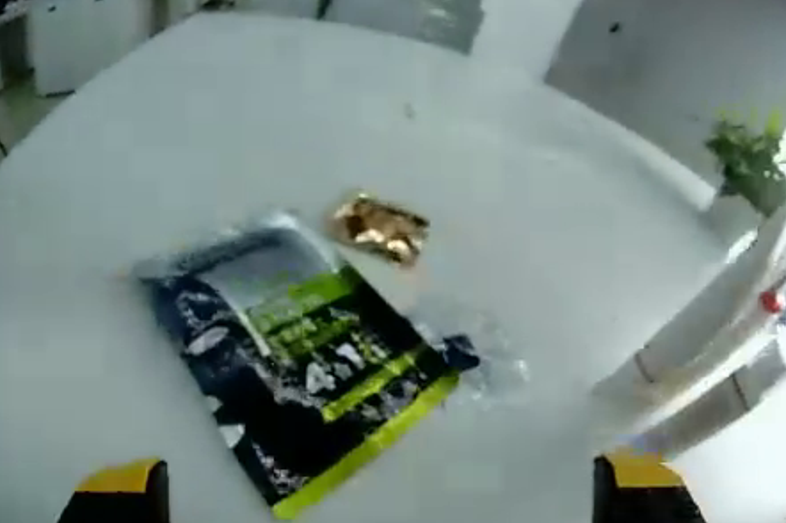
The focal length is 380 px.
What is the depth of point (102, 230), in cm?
20.2
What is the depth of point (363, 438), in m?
0.17
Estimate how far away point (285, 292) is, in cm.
20.5
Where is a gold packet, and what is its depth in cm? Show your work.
Location: (379, 228)
Edge pixels: (334, 209), (422, 245)
Size in pixels = √((422 − 334)² + (245 − 209)²) = 95 px
True size ≈ 6.7 cm
Distance from the camera = focal length × true size / size in pixels = 380 × 6.7 / 95 = 26.8 cm
